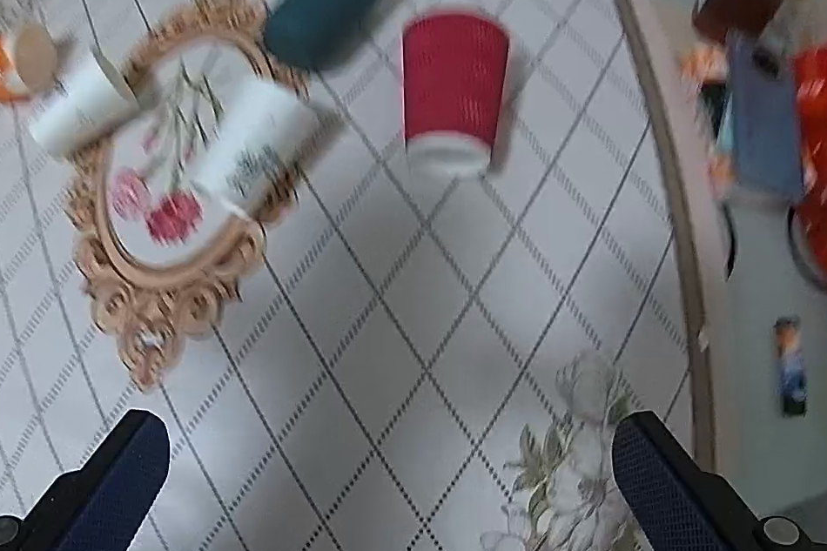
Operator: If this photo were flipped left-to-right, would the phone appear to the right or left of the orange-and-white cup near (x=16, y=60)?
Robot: Left.
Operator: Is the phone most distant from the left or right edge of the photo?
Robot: Left.
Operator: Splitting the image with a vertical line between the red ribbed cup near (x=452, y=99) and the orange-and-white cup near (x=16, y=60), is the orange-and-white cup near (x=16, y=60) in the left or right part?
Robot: Left.
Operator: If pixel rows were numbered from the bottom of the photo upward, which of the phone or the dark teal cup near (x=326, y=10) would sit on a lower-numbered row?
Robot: The phone.
